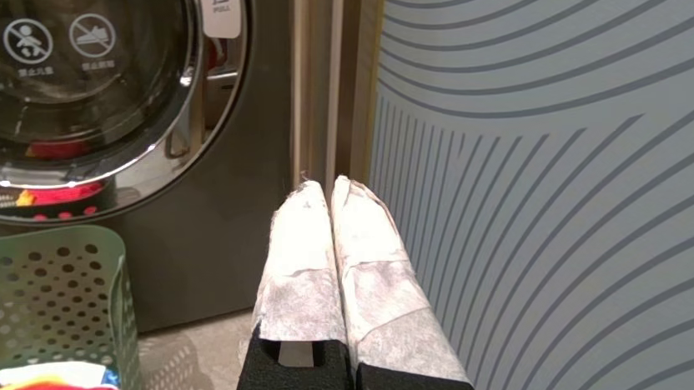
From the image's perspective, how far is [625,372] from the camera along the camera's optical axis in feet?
0.777

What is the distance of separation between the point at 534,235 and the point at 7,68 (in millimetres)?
634

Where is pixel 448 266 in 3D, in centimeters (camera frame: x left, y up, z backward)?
(-6.1, -4.4, -34.1)

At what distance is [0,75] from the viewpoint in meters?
0.616

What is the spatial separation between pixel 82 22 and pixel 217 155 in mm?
251

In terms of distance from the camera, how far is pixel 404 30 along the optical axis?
1.057ft

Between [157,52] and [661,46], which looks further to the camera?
[157,52]

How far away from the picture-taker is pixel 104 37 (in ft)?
2.099

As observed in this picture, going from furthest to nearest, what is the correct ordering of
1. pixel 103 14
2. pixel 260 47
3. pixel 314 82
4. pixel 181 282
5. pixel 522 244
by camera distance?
1. pixel 181 282
2. pixel 260 47
3. pixel 103 14
4. pixel 314 82
5. pixel 522 244

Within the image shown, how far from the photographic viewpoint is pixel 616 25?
0.205 metres

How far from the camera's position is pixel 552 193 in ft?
0.822

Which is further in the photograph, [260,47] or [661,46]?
[260,47]

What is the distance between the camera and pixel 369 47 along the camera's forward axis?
1.123 feet

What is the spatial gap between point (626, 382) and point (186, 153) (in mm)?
632

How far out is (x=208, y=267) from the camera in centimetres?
89.0

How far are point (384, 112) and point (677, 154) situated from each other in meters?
0.194

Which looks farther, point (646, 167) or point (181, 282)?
point (181, 282)

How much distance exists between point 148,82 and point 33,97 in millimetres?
143

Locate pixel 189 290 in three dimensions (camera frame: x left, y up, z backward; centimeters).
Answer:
(27.3, -16.4, -90.2)

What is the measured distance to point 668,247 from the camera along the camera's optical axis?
8.12 inches

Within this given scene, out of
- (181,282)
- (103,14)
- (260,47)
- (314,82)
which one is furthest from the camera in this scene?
(181,282)

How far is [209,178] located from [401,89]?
20.32 inches

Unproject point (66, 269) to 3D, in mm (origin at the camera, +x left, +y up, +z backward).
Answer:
(407, -107, -735)
